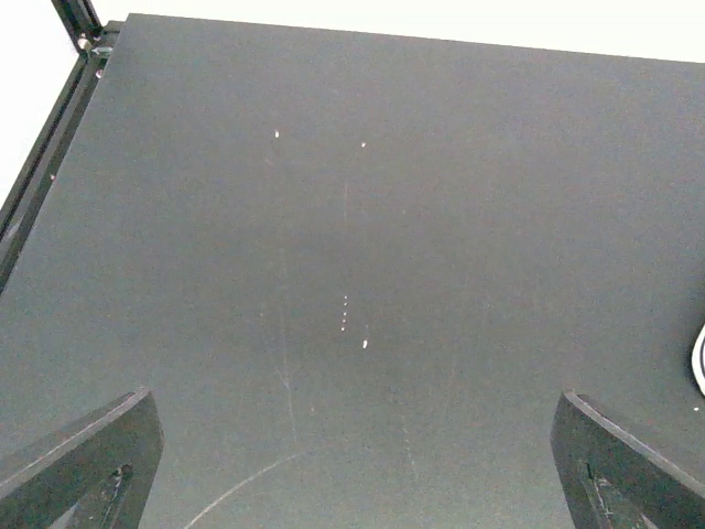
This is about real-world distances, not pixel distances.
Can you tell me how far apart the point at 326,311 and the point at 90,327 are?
0.18 metres

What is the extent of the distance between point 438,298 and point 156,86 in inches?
14.26

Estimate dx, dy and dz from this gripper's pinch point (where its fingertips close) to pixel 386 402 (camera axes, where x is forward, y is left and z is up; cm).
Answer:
(21.4, -2.3, -6.3)

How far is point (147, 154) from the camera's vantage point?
0.40m

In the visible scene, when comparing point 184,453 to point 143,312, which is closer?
point 184,453

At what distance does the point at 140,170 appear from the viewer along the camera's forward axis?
0.40 meters

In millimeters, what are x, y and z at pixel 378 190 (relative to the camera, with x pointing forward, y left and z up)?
(403, -23, 73)

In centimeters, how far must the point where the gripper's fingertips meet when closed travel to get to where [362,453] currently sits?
21.8

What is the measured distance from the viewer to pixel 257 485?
278mm

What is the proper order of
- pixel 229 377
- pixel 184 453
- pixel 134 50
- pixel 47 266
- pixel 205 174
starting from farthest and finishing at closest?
pixel 134 50
pixel 205 174
pixel 47 266
pixel 229 377
pixel 184 453

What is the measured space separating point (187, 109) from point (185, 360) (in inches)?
10.34

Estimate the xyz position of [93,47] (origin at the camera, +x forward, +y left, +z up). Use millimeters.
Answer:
(489, 298, 252)

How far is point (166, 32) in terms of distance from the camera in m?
0.49

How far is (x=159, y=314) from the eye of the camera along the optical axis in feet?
1.08

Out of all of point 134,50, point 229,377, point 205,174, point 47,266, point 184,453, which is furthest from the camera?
point 134,50

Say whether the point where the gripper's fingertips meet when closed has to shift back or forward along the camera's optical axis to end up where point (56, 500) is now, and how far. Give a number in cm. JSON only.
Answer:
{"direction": "back", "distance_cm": 3.2}

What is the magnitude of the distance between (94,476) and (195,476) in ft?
0.77

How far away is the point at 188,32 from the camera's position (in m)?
0.50

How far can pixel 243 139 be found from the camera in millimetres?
422

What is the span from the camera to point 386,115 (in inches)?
17.81

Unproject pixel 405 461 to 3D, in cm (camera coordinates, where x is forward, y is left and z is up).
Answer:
(29.2, -3.6, -13.1)

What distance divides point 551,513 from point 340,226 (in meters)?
0.26

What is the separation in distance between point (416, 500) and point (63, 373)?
0.853ft

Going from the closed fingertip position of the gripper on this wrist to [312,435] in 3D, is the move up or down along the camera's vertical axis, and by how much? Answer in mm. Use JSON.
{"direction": "down", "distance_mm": 82}

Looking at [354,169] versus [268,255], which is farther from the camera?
[354,169]

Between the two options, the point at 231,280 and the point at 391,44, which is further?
the point at 391,44

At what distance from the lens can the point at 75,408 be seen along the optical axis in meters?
0.29
